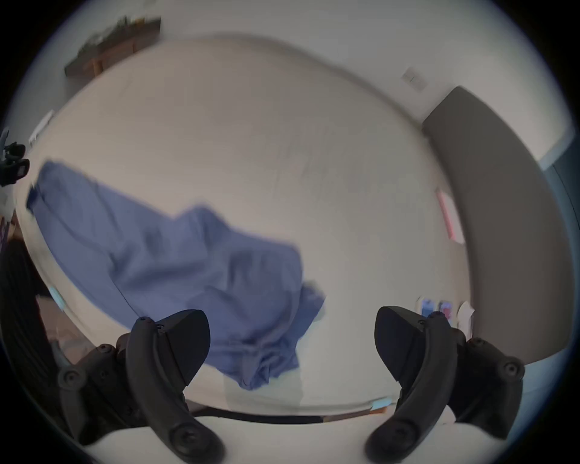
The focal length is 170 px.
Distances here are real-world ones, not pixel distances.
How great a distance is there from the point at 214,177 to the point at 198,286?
169 millimetres

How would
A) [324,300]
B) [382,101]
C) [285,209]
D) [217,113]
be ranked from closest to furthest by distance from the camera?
[324,300] < [285,209] < [217,113] < [382,101]

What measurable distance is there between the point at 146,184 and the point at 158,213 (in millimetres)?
65

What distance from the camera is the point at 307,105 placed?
435 mm

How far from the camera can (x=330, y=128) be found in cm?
41.7

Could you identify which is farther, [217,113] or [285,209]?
[217,113]

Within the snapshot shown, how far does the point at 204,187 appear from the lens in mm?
243

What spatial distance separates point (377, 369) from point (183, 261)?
36.5 centimetres

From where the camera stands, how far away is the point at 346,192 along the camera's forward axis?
338 mm

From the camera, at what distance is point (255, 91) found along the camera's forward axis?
1.270ft

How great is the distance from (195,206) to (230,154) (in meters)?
0.118

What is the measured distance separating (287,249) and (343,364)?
8.13 inches

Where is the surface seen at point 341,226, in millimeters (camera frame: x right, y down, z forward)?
(93, -11, 301)

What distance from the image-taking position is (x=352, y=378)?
204 mm

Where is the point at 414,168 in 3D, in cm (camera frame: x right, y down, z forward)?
(51.0, -26.3, 54.9)

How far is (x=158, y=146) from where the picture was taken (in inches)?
9.32

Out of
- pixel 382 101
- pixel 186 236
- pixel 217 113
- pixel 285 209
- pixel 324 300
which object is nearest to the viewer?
pixel 186 236

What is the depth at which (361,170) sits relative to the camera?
38.6 cm

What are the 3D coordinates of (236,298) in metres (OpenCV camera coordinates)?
(-0.068, 0.084, 0.203)

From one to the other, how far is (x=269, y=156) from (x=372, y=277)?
296 mm

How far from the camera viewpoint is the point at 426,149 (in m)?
0.798

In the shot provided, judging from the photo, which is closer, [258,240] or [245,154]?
[258,240]

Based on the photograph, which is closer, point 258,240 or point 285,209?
point 258,240
